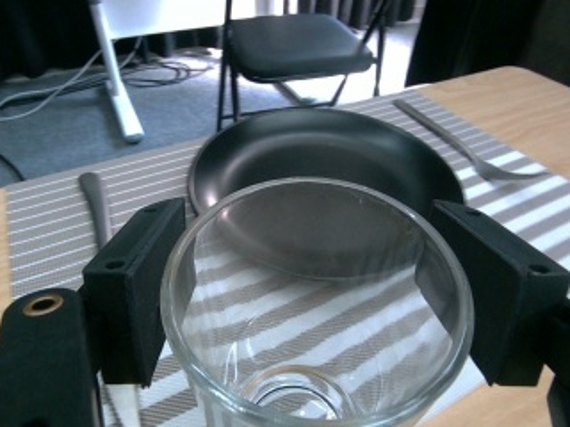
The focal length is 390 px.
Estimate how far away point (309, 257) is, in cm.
11.7
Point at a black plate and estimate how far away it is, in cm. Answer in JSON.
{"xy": [335, 145], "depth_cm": 35.7}
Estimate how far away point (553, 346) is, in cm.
7.0
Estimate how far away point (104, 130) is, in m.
1.480
